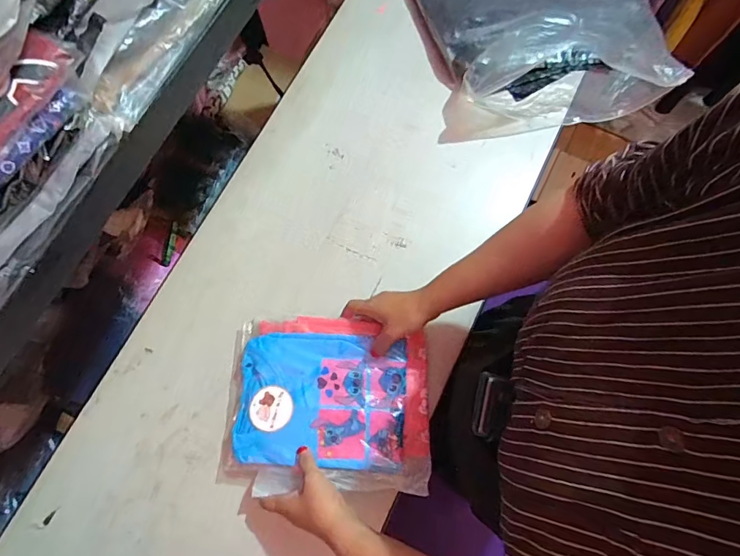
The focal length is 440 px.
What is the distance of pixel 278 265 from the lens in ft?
2.284

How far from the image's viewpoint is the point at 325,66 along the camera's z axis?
740 mm

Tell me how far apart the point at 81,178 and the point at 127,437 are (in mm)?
359

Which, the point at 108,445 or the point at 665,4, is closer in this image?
the point at 108,445

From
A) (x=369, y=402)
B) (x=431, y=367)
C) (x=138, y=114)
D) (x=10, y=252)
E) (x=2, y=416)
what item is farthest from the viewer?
(x=2, y=416)

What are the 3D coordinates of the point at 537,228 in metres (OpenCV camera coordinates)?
(0.170, -0.050, 0.444)

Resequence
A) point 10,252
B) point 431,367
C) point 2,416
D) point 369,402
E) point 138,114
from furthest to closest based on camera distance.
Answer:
point 2,416 > point 431,367 > point 369,402 > point 138,114 > point 10,252

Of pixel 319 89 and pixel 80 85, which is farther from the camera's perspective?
pixel 319 89

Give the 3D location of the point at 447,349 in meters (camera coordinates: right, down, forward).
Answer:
(0.117, 0.108, 0.662)

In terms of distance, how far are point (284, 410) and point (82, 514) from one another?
0.309m

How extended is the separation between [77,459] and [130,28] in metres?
0.563

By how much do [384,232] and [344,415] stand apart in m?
0.283

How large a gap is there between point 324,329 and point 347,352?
4.7cm

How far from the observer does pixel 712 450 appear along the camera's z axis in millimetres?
318

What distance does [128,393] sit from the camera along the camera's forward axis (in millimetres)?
628

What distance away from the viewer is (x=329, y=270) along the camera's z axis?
0.685 m

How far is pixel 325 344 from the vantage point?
614 mm

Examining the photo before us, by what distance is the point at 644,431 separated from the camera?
351mm

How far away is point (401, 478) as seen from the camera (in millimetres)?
569

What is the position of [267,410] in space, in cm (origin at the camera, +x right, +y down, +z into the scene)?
(-13.8, 17.7, 58.6)

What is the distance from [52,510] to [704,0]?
60.53 inches

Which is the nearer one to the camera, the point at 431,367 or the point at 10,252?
the point at 10,252

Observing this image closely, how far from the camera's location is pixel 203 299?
0.673 meters
